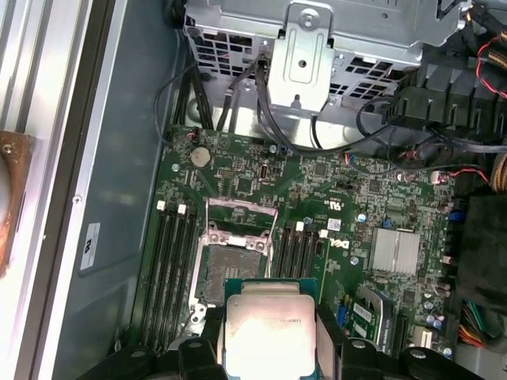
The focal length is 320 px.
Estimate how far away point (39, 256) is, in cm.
16.5
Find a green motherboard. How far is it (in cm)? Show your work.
Position in the image: (331, 223)
Endpoints: (147, 233), (437, 282)
Size in pixels = sqrt((437 - 147)**2 + (282 - 233)**2) = 294 px
Actual size ~ 29.8 cm
Depth = focal length * actual size / size in pixels = 320 * 29.8 / 294 = 32.4 cm
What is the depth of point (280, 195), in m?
0.321
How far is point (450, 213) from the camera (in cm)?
32.2
